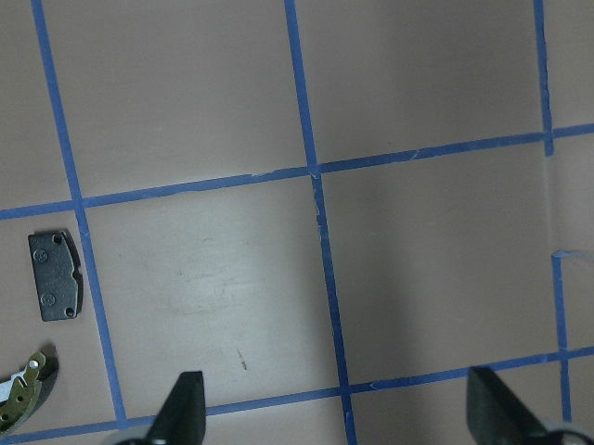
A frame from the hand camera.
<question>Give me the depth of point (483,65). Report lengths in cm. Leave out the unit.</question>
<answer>42.9</answer>
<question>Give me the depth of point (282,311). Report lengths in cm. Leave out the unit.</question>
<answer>45.2</answer>
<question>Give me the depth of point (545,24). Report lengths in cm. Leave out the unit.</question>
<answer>42.6</answer>
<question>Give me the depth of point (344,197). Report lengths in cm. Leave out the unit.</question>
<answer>44.0</answer>
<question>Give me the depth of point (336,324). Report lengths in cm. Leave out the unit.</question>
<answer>45.5</answer>
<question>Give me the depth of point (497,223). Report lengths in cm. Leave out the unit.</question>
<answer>44.8</answer>
